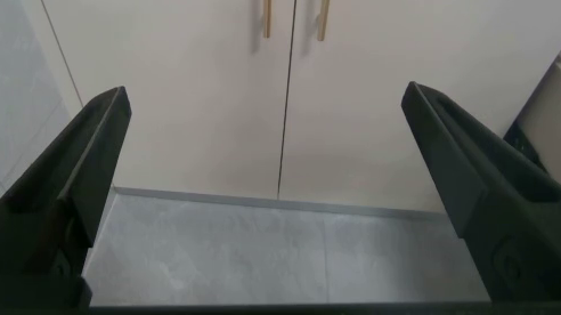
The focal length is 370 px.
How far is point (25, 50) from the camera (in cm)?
59.6
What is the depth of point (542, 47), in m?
0.54
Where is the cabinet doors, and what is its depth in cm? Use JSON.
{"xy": [356, 64], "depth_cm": 59.3}
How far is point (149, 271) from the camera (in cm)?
85.2
